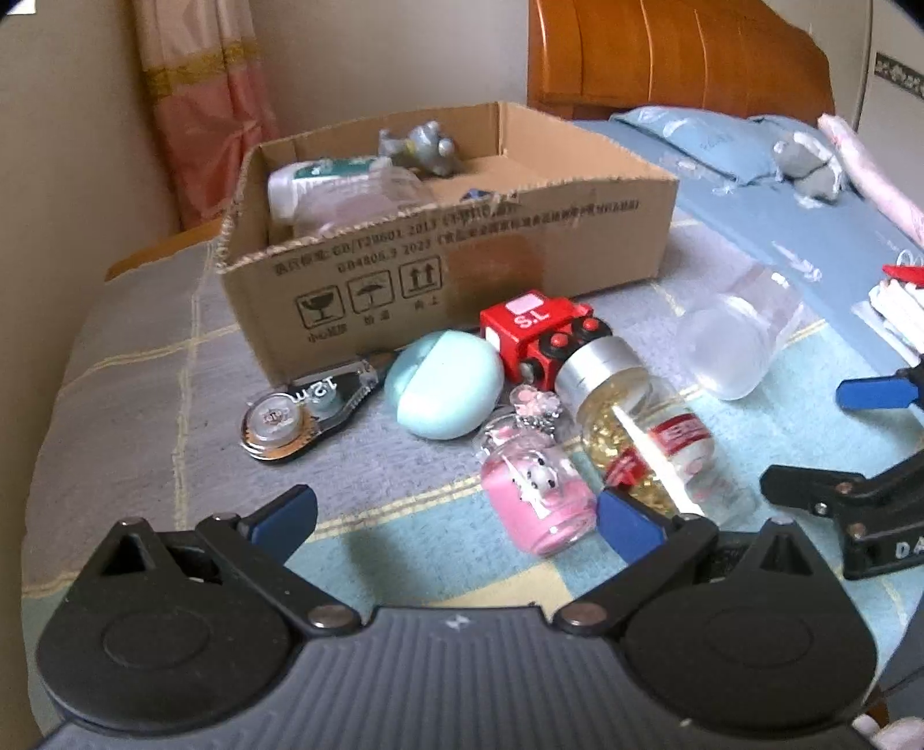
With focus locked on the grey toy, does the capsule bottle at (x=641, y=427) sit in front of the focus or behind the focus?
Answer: In front of the focus.
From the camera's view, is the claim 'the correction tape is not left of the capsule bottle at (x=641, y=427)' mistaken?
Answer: Yes.
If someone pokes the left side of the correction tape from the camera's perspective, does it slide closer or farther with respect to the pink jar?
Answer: Closer.
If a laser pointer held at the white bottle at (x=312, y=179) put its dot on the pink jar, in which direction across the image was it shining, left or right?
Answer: Right.
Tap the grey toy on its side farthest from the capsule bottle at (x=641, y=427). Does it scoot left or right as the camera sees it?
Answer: Right.
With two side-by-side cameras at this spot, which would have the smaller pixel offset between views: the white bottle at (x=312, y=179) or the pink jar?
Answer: The white bottle.
